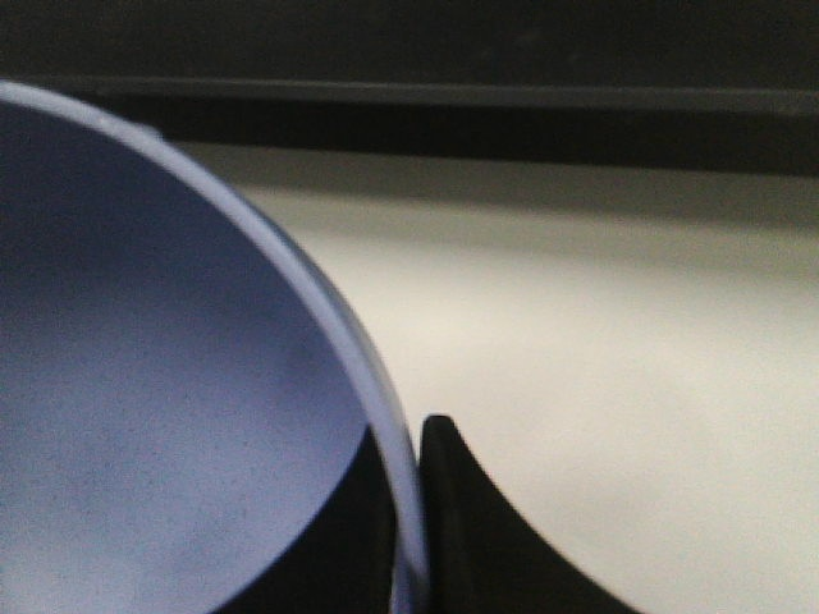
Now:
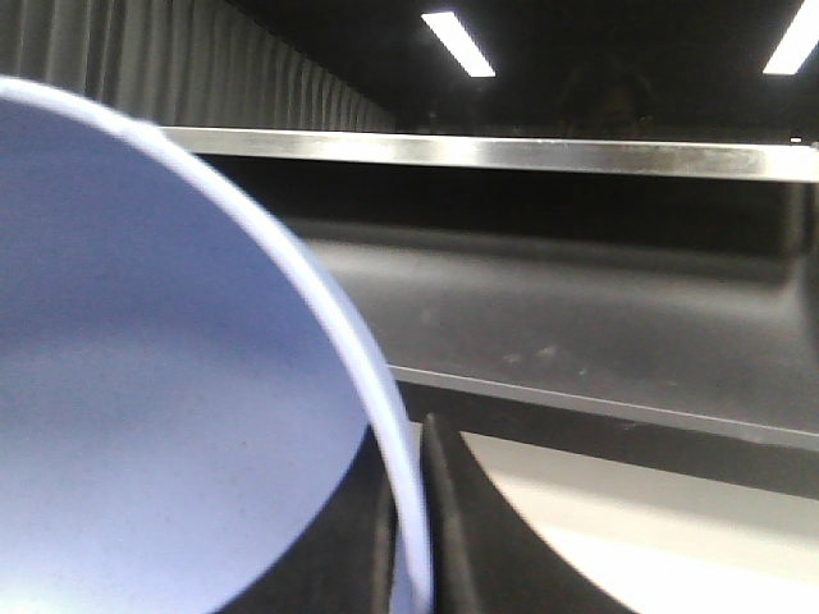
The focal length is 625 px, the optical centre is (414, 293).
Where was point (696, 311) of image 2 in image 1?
out of view
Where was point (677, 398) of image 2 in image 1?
[693, 72]
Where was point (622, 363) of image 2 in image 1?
[624, 38]
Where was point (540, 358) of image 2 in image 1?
[520, 47]
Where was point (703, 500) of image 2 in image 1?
[715, 198]
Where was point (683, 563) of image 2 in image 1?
[689, 267]
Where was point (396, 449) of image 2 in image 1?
on the gripper
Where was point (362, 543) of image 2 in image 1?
on the gripper
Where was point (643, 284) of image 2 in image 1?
out of view
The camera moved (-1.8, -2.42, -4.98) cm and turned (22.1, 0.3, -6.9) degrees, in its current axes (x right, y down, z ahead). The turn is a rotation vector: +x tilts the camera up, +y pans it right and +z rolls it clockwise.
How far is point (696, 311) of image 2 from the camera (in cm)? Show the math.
Match in image 1: out of view, so can't triangulate
Estimated depth ≈ 32.0 cm
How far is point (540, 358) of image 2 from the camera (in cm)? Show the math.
Match in image 1: (520, 47)
Lens distortion: small
Without the rotation = (520, 47) rotated by (-22.1, -0.3, 6.9) degrees = (523, 312)
Disparity in y = 312 - 358 = -46 px
Pixels from centre = 312 - 293 = 19 px
Depth = (focal length * move down - pixels from centre * move ahead) / disparity = (625 * (-2.42) - 19 * (-4.98)) / (-46) = (-1512.5 - (-94.62)) / (-46) = -1417.88 / (-46) = 30.8 cm
